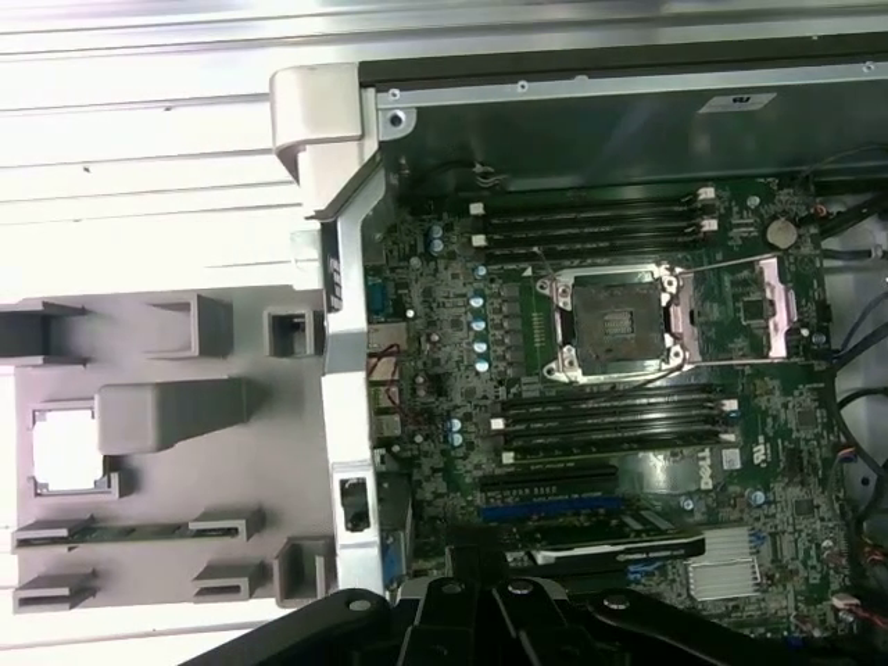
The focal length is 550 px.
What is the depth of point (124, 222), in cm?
37.6
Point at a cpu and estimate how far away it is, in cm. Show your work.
Position in the image: (67, 451)
Endpoints: (58, 405), (72, 493)
Apparent span = √((72 - 58)² + (493 - 405)²) = 89 px
Real span ≈ 5.7 cm
Distance = focal length · real span / apparent span = 550 · 5.7 / 89 = 35.2 cm
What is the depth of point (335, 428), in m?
0.205
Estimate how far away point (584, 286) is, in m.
0.359
